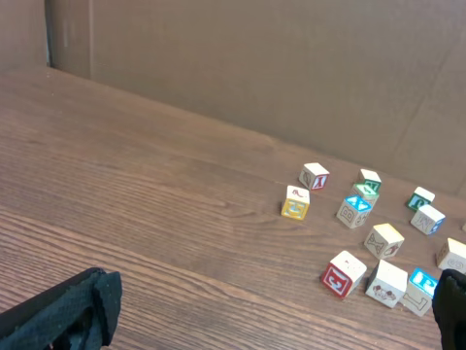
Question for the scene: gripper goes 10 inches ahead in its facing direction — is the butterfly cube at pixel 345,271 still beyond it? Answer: no
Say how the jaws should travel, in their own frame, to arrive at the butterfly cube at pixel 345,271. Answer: It's 3.1 inches right, 5.8 inches down and 6.5 inches forward in the gripper's frame.
